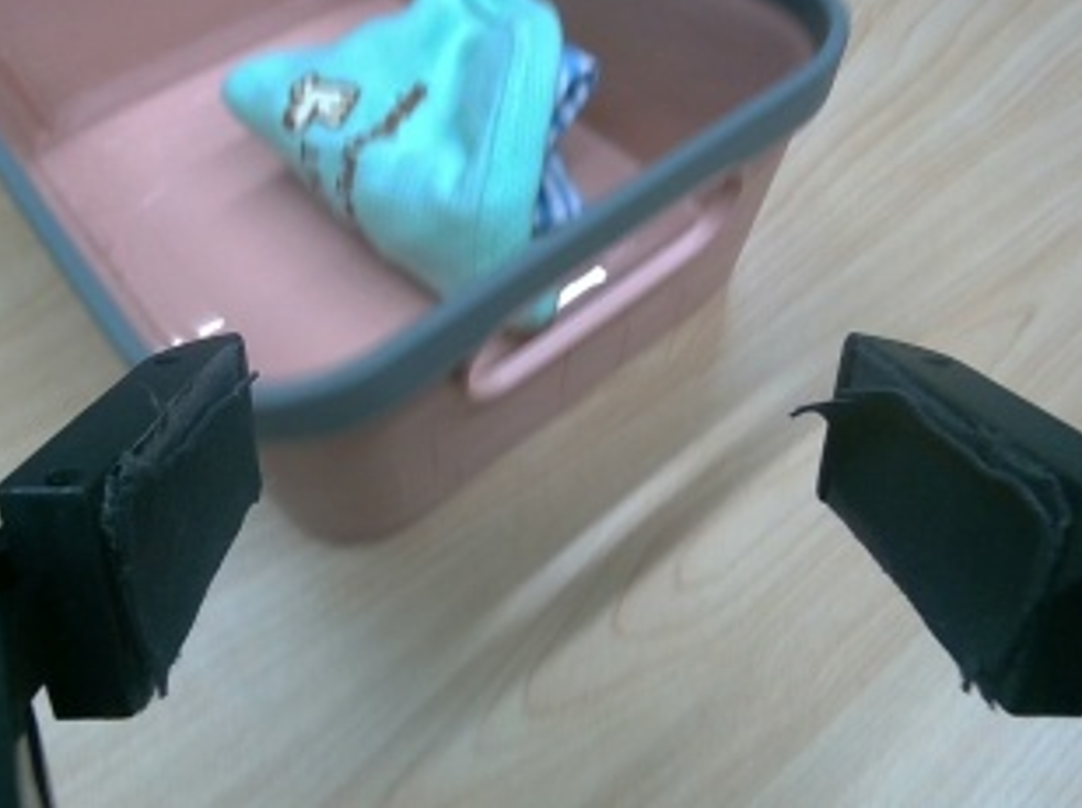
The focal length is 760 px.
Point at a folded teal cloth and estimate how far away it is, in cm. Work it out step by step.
Pixel: (446, 127)
Edges: (322, 199), (562, 35)
Apparent size = sqrt((562 - 322)^2 + (199 - 35)^2) = 291 px
True size: about 8.8 cm
Distance from the camera = focal length * true size / apparent size = 760 * 8.8 / 291 = 23.0 cm
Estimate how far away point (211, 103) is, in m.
0.321
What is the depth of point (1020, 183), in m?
0.276
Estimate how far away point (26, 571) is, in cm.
6.8
